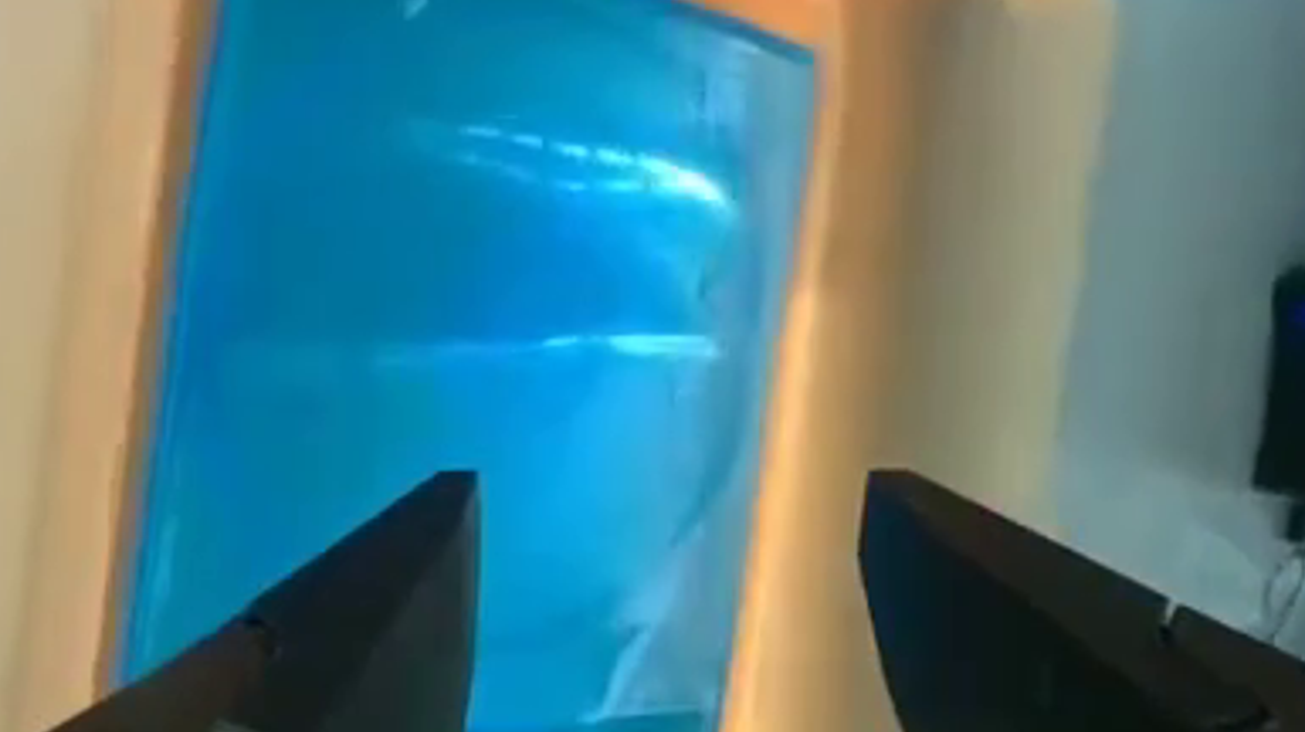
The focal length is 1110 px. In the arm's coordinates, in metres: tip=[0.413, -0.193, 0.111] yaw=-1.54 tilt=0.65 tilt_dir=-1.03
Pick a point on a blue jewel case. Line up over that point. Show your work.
Blue jewel case: pixel (466, 384)
Spot straight below the gripper: (308, 410)
Error right in the picture ~ 0.032 m
Error up in the picture ~ 0.003 m
Picture right, in the arm's axes = (cos(yaw), sin(yaw)) = (cos(-1.54), sin(-1.54)) = (0.031, -1.000)
Picture up, in the arm's axes = (-sin(yaw), cos(yaw)) = (1.000, 0.031)
Move = error right * picture right + error up * picture up = 0.032 * (0.031, -1.000) + 0.003 * (1.000, 0.031) = (0.004, -0.032) m
Goal = tip + move = (0.413, -0.193) + (0.004, -0.032) = (0.417, -0.225) m
Length of the move = sqrt(0.004**2 + (-0.032)**2) = 0.032 m
Lined up before moving (within 0.02 m)? 0.032 >= 0.02, so no
